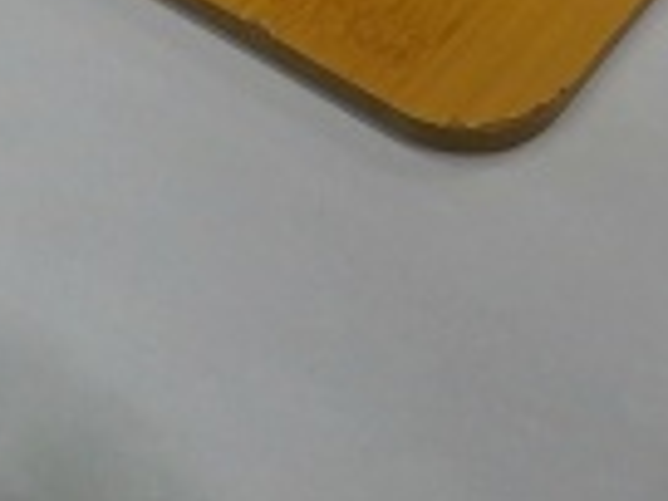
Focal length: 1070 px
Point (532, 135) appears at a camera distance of 123 mm.
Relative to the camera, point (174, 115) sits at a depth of 125 mm.
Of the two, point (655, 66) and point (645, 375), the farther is point (655, 66).
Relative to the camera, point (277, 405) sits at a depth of 105 mm.
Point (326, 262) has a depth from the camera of 114 mm.
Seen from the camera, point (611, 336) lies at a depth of 110 mm.
